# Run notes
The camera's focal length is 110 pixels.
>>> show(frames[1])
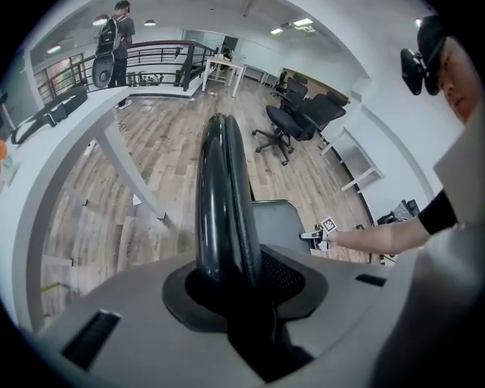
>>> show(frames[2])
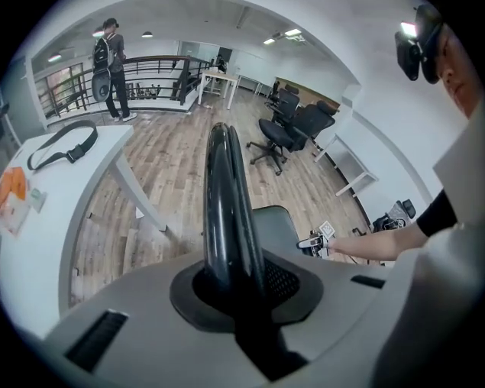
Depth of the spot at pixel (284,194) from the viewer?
135.8 cm
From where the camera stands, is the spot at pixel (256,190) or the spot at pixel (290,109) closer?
the spot at pixel (256,190)
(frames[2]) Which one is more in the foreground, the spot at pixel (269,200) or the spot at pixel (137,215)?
the spot at pixel (137,215)
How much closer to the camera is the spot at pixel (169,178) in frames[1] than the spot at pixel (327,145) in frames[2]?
108.7 cm
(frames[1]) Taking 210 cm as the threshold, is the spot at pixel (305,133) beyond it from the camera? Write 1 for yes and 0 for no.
0
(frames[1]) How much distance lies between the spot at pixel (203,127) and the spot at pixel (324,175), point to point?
203.5 cm
